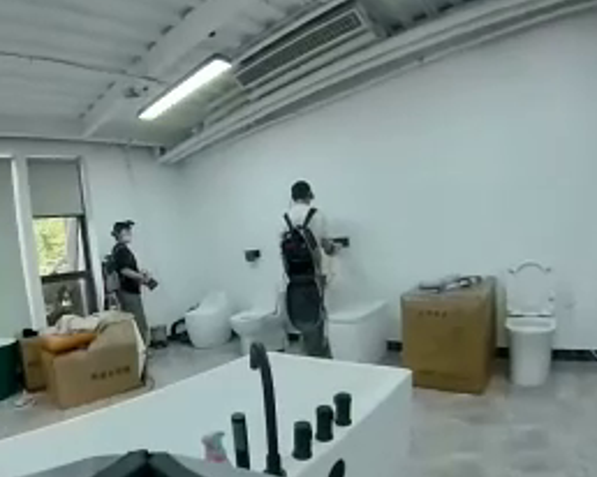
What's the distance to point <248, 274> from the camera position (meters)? 4.194 m
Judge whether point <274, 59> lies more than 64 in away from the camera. Yes
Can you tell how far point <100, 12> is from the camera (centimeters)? 195.8 cm
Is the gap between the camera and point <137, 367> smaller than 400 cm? Yes
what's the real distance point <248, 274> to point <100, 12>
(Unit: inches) 121.1 in
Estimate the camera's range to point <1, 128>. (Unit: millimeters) 2576 mm
